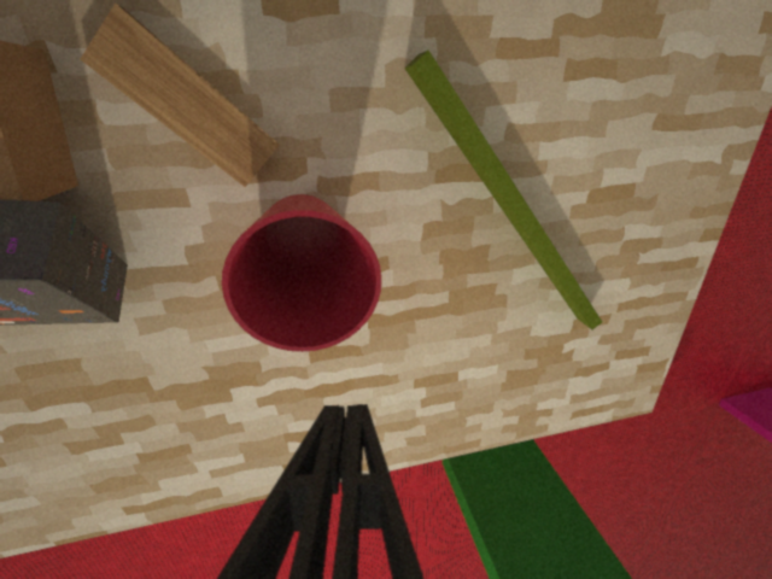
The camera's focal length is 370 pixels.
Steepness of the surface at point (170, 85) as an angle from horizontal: 0 degrees
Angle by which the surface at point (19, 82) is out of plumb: 0 degrees
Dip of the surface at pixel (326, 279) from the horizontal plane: 82 degrees
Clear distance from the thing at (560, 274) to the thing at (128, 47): 0.09 meters
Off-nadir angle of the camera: 29 degrees
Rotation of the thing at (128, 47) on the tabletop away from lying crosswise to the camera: 44 degrees
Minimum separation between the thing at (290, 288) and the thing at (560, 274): 0.09 meters
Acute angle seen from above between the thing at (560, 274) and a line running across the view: 49 degrees
